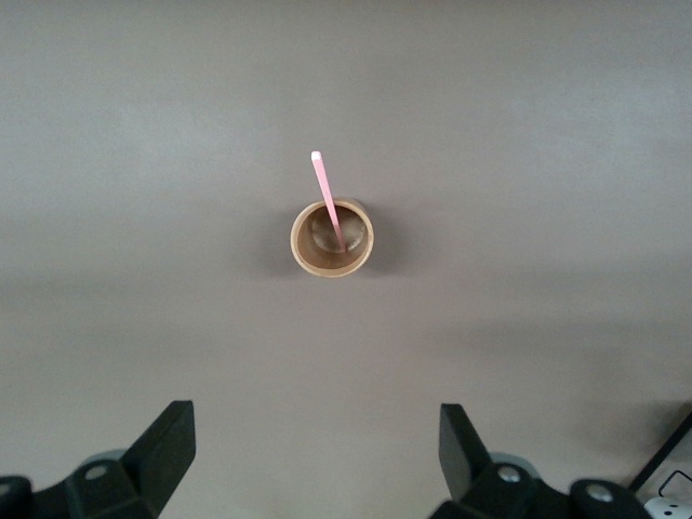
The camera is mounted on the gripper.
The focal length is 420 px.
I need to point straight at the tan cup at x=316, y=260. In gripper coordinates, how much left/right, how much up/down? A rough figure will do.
left by 21 mm / up by 27 mm
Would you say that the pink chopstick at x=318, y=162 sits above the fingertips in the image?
yes
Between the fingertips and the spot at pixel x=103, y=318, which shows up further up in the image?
the spot at pixel x=103, y=318
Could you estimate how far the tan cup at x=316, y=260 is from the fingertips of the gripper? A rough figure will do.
298 mm
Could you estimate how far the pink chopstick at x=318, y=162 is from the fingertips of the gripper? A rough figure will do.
220 mm
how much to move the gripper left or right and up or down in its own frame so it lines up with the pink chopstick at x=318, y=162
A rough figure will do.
left by 12 mm / up by 118 mm
